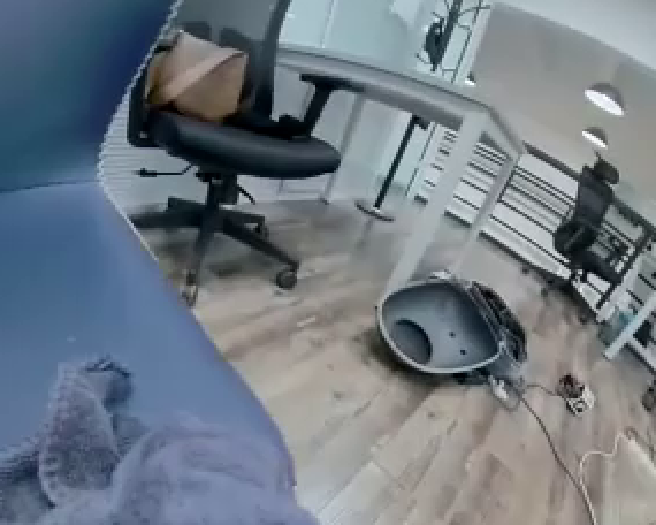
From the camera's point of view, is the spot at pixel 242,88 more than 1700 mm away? No.
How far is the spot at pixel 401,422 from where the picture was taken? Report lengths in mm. 811
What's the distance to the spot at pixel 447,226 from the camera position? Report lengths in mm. 3184
